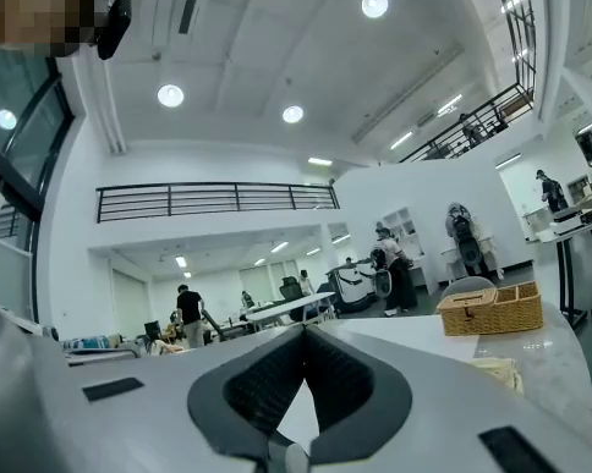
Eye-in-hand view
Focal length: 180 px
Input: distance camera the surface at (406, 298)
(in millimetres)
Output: 2587 millimetres
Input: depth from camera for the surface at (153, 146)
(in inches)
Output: 144.9 inches
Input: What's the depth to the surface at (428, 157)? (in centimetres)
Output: 446.1 centimetres
